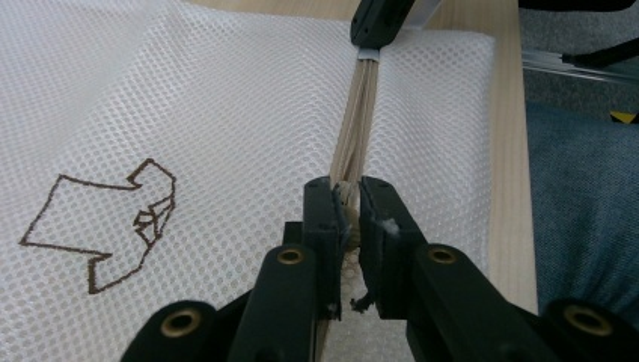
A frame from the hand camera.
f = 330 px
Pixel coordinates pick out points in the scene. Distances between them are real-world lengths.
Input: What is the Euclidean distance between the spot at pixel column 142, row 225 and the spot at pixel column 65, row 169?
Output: 6 cm
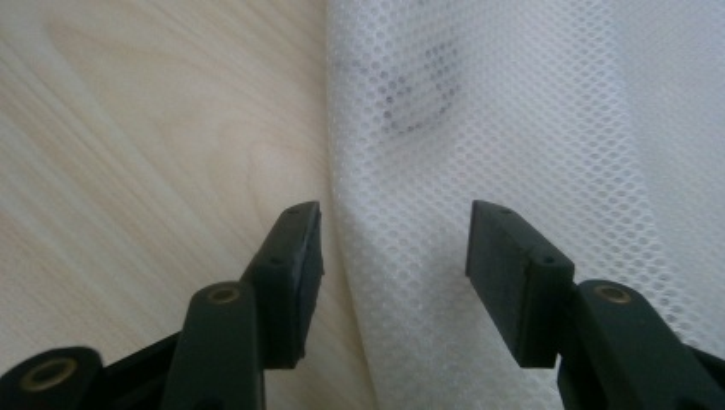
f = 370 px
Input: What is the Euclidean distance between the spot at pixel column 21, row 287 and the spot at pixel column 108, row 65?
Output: 8 cm
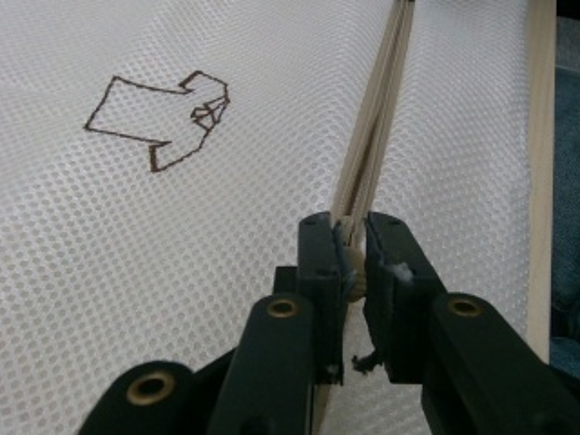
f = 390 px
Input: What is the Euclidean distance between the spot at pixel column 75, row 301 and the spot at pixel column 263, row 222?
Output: 7 cm
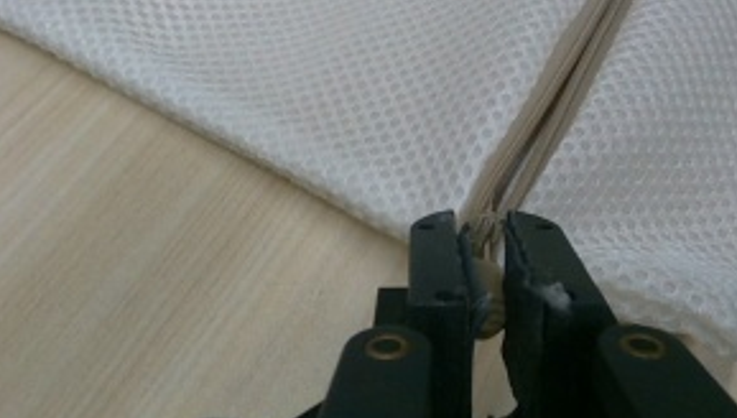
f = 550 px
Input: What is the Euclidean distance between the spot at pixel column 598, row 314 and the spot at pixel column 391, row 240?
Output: 8 cm
